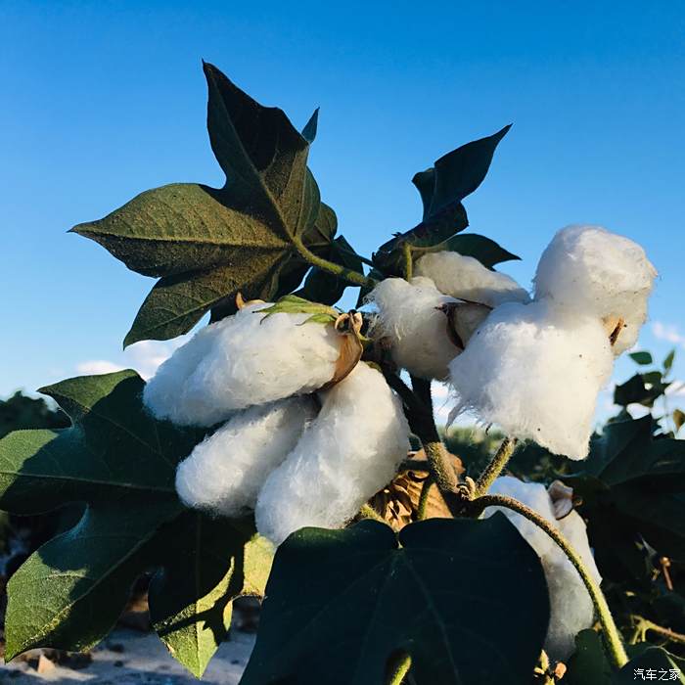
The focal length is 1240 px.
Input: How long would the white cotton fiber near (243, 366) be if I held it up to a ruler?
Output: about 0.068 metres
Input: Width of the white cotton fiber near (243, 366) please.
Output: about 0.030 metres
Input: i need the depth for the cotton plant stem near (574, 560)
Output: about 0.404 metres
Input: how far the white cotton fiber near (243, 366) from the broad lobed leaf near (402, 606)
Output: about 0.093 metres
